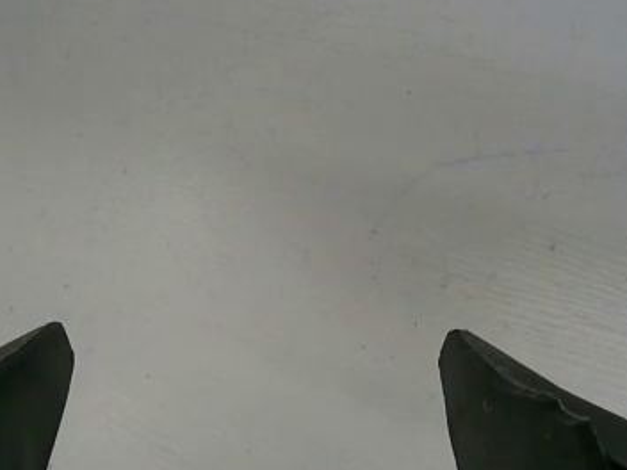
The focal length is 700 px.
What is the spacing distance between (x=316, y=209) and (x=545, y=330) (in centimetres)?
11.6

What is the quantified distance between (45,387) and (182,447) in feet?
0.69

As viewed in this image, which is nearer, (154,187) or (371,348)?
(371,348)

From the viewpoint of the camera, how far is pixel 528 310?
29.3 centimetres

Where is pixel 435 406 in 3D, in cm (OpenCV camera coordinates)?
(5.2, 7.3, 29.5)

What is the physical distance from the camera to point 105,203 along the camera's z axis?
373 mm

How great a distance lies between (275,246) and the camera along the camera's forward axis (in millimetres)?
335

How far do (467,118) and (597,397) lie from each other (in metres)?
0.13

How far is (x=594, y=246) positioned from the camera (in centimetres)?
29.0

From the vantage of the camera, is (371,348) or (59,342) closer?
(59,342)

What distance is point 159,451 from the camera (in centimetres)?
33.1

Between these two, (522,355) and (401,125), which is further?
(401,125)

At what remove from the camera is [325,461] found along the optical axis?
0.998 feet

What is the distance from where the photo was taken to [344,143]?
0.34 m

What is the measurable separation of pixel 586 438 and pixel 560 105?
246mm

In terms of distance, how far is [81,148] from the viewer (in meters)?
0.39

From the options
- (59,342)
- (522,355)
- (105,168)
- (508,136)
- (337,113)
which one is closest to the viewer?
(59,342)

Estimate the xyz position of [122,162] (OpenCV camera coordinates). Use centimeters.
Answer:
(-10.4, -3.9, 37.6)

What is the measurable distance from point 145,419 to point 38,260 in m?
0.11

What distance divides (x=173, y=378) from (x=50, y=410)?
0.682 feet

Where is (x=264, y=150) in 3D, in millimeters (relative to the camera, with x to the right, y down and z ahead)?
(-25, -42, 349)

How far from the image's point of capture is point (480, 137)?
316mm

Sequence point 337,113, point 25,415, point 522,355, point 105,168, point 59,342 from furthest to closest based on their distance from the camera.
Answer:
1. point 105,168
2. point 337,113
3. point 522,355
4. point 59,342
5. point 25,415
